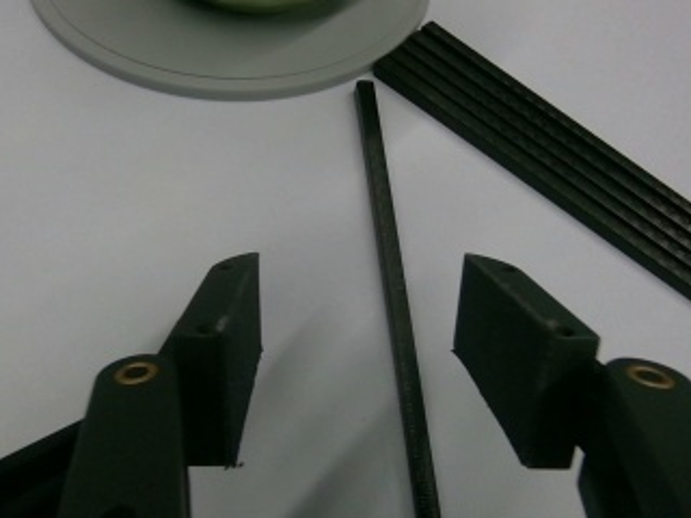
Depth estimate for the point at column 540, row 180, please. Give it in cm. Roughly 15.0 cm.
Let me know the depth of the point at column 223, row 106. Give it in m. About 0.151 m.
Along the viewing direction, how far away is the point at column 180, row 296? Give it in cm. Looks like 12.0 cm.
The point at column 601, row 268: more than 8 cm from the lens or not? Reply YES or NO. YES
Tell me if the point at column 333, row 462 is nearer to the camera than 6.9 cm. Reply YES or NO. NO
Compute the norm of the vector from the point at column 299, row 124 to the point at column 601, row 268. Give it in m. My estimate is 0.102 m.
